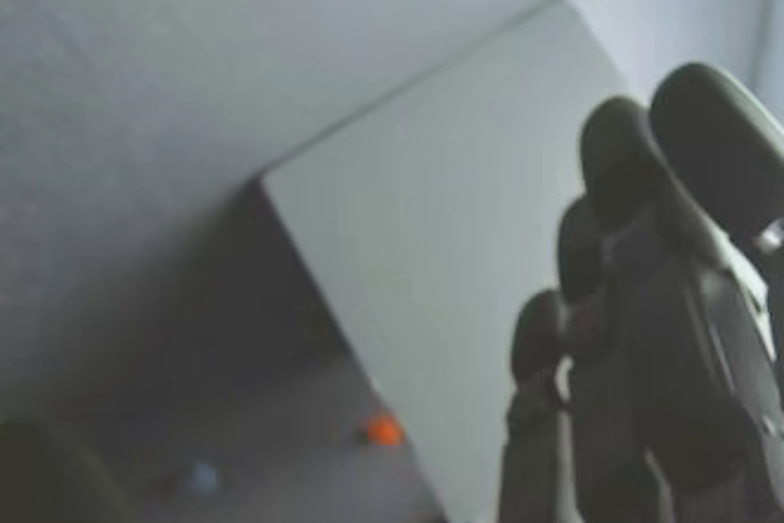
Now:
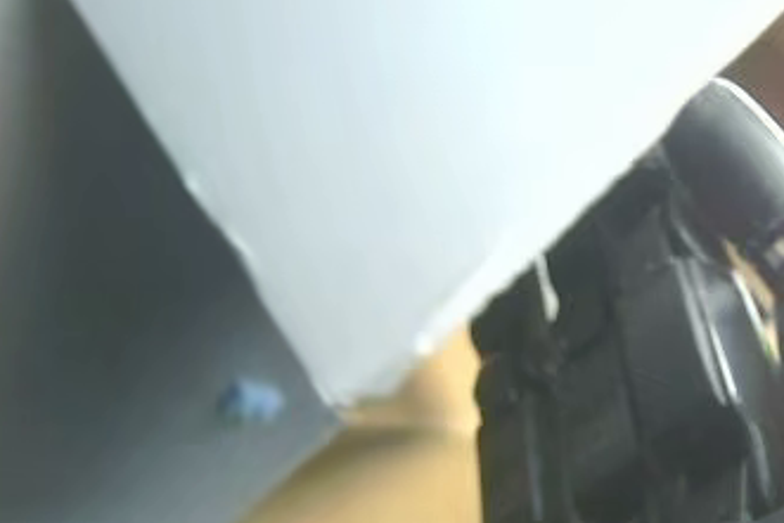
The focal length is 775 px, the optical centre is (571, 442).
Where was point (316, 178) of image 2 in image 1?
[465, 401]
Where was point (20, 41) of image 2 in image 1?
[211, 231]
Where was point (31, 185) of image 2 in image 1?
[157, 310]
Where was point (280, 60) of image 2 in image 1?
[450, 330]
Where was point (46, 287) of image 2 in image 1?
[116, 375]
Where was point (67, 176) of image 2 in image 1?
[182, 308]
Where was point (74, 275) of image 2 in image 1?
[140, 370]
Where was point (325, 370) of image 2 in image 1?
[456, 506]
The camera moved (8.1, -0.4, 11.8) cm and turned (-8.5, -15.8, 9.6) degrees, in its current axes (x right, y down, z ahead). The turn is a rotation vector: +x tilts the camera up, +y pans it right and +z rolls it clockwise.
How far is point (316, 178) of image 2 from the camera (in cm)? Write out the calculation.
In image 1: (465, 401)
Lens distortion: small
Without the rotation = (465, 401) rotated by (8.5, 15.8, -9.6) degrees = (664, 284)
Disparity in x = 664 − 316 = 348 px
Pixels from centre = 664 − 571 = 93 px
Depth = (focal length × move right − pixels from centre × move ahead) ÷ disparity = (775 × 8.1 − 93 × 11.8) ÷ 348 = (6277.5 − 1097.4) ÷ 348 = 5180.1 ÷ 348 = 14.9 cm
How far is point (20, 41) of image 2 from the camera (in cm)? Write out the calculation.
In image 1: (211, 231)
Lens distortion: small
Without the rotation = (211, 231) rotated by (8.5, 15.8, -9.6) degrees = (399, 171)
Disparity in x = 399 − 20 = 379 px
Pixels from centre = 399 − 571 = -172 px
Depth = (focal length × move right − pixels from centre × move ahead) ÷ disparity = (775 × 8.1 − (-172) × 11.8) ÷ 379 = (6277.5 − (-2029.6)) ÷ 379 = 8307.1 ÷ 379 = 21.9 cm
